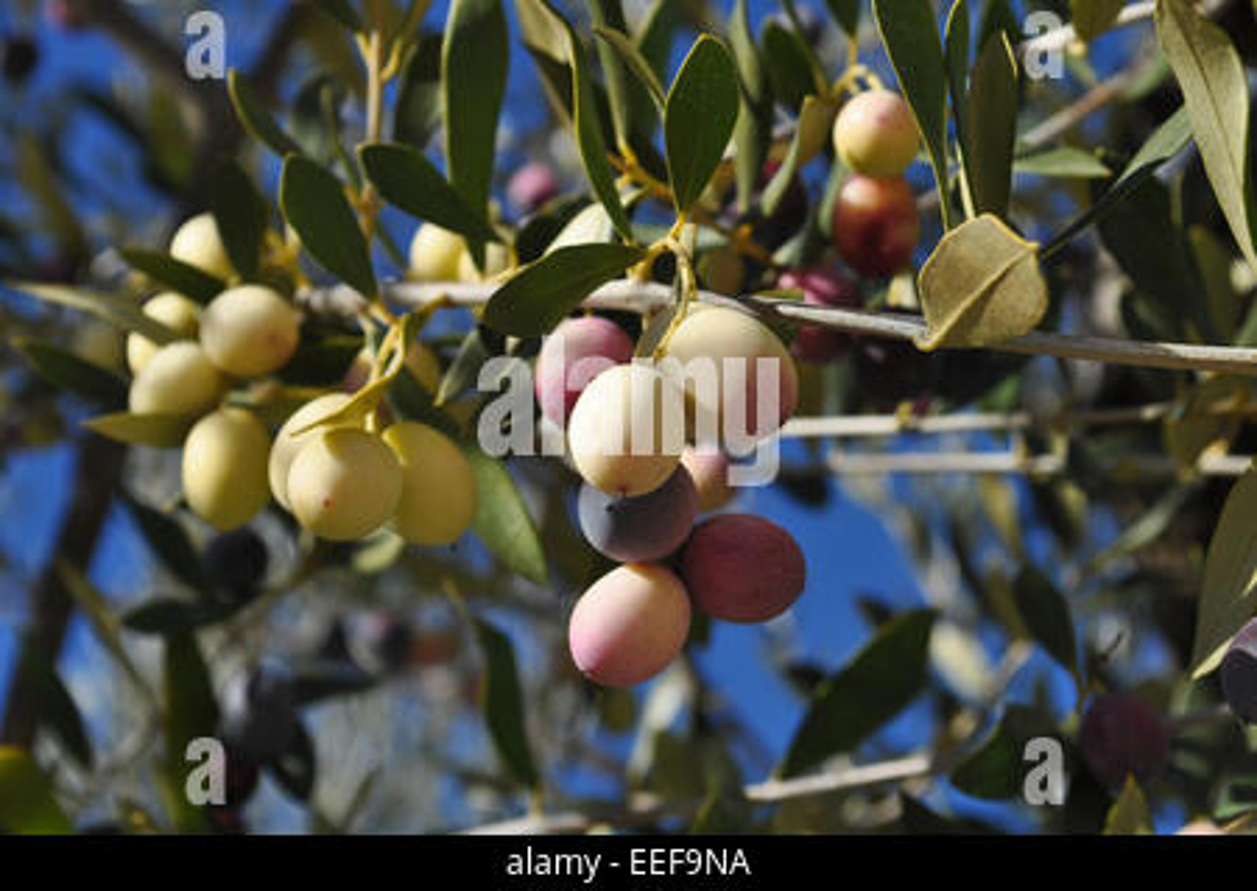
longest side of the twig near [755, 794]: 0.08 meters.
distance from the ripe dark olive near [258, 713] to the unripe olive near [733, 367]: 0.15 meters.
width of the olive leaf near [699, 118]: 0.01 meters.
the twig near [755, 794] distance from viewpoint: 0.35 meters.
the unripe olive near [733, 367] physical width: 0.02 meters.
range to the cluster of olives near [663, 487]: 0.26 meters.
